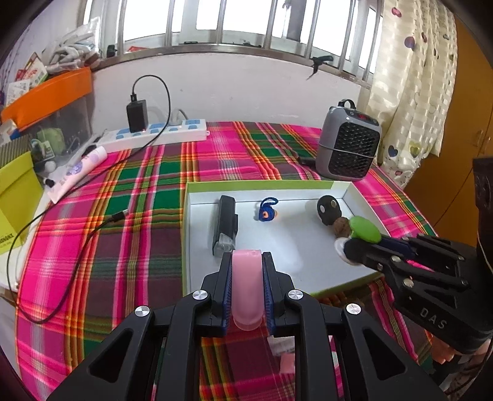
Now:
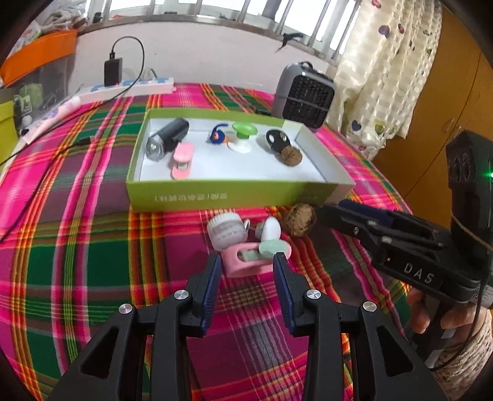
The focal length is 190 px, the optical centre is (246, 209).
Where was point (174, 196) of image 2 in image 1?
hidden
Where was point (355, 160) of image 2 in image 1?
[398, 205]
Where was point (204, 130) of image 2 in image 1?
[250, 201]
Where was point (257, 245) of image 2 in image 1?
hidden
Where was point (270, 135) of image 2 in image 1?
[320, 205]
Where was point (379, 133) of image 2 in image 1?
[414, 156]
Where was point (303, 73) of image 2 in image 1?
[348, 118]
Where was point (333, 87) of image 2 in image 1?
[379, 131]
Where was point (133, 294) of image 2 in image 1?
[202, 393]
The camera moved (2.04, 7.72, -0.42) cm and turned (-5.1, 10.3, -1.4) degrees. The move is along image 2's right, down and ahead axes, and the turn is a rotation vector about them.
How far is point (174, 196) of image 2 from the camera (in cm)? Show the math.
In image 1: hidden, so can't triangulate
Estimated depth ≈ 13.7 cm
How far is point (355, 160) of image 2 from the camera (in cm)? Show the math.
In image 1: (398, 205)
Lens distortion: too large to triangulate
Estimated depth ≈ 35.4 cm
